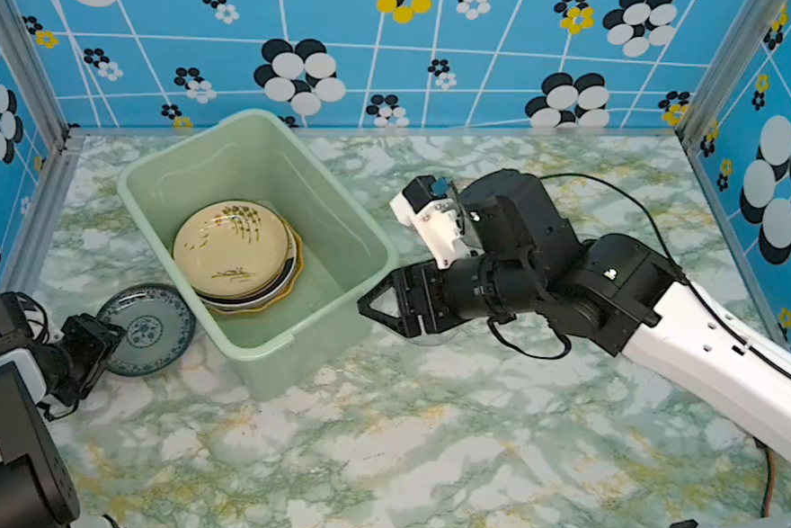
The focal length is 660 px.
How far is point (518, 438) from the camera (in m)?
0.877
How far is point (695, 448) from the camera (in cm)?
86.4
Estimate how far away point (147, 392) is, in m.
0.921
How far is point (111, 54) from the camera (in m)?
1.144
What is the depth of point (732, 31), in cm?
108.6
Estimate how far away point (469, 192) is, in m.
0.577
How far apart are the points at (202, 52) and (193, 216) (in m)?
0.294
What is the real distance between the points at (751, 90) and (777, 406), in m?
0.834
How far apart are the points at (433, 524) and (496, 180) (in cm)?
48.6
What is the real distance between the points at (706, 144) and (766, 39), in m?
0.227
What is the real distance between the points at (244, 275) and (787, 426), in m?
0.708
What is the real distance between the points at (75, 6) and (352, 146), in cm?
52.1
